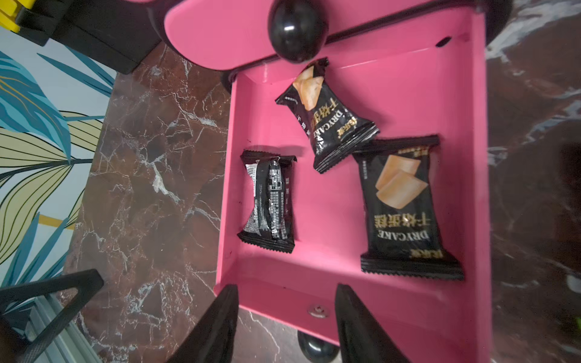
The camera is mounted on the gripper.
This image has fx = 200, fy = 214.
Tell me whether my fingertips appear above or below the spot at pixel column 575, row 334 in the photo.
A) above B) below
A) above

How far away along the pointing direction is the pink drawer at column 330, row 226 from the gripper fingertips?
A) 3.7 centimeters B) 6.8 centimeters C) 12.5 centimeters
B) 6.8 centimeters

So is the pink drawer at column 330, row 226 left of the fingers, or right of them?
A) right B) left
A) right

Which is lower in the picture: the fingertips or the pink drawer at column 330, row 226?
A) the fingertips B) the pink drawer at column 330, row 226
A) the fingertips

